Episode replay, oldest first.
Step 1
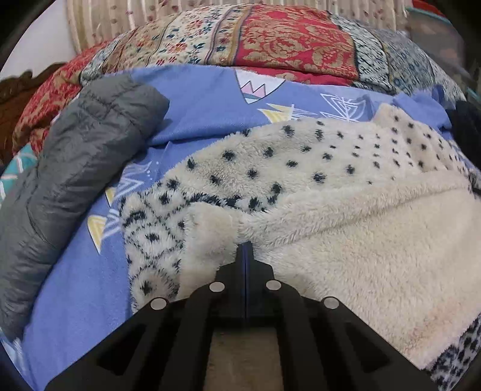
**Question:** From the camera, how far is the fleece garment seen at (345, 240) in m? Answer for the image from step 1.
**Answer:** 0.095 m

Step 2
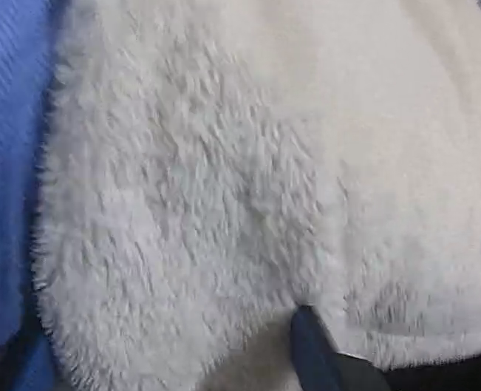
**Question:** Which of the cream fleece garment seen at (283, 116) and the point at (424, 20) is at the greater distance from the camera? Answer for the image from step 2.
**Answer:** The point at (424, 20)

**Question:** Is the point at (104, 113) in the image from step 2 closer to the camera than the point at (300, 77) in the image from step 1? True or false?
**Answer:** True

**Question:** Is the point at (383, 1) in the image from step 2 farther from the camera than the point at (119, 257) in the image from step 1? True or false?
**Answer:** True

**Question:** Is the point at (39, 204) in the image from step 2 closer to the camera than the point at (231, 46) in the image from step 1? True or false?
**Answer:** True

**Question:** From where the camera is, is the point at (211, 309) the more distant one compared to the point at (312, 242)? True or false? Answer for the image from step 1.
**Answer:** False

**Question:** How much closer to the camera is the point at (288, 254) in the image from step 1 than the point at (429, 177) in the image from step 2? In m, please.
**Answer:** 0.062 m

